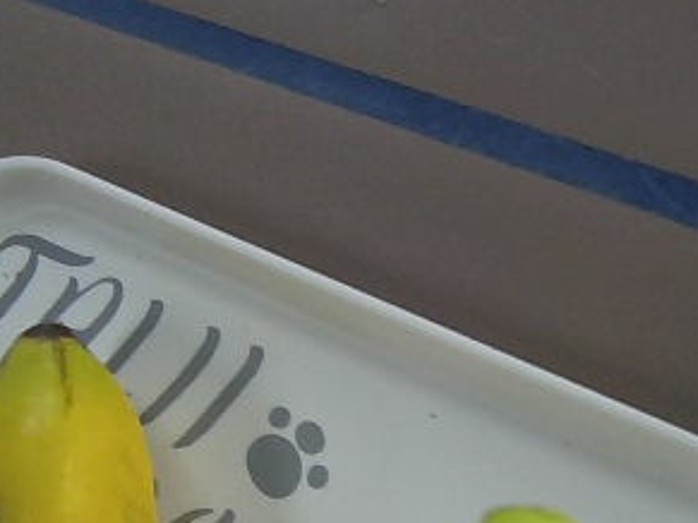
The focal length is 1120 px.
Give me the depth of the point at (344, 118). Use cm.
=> 26.5 centimeters or so.
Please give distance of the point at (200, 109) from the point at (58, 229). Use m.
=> That's roughly 0.045 meters.
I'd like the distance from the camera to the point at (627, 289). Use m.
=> Approximately 0.230 meters.
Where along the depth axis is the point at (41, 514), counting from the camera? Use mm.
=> The depth is 220 millimeters.
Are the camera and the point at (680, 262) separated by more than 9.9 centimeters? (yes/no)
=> Yes.
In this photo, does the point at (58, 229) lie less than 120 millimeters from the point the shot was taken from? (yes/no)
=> No.
